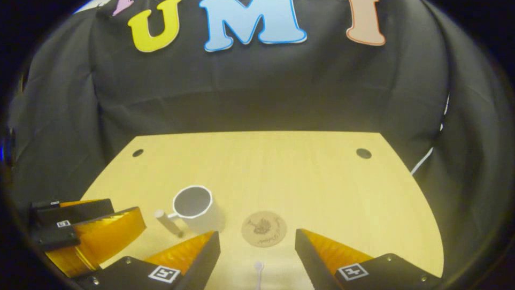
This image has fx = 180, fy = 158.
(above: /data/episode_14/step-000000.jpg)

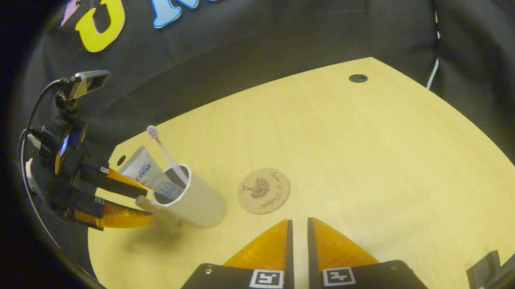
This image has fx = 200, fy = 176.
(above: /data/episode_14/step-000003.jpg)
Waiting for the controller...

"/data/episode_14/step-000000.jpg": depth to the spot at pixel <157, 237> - 11in.
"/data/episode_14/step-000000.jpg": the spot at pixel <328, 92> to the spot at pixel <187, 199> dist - 21in.
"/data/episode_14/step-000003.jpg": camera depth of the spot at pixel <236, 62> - 21in.
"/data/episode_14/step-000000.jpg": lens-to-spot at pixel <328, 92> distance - 21in.
